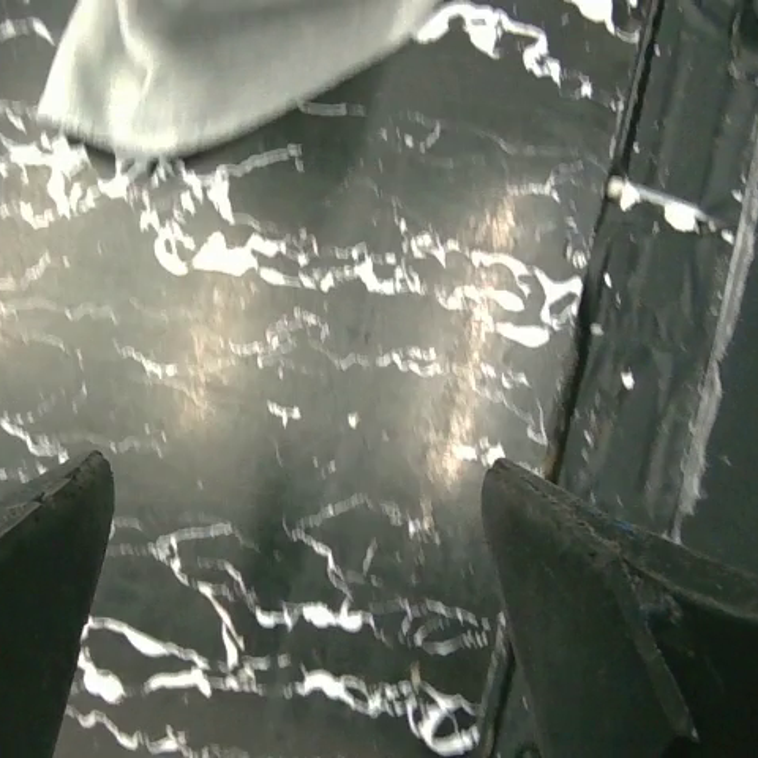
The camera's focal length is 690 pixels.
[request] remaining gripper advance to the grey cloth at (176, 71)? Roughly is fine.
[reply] 0.27 m
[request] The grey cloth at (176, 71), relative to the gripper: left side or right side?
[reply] left
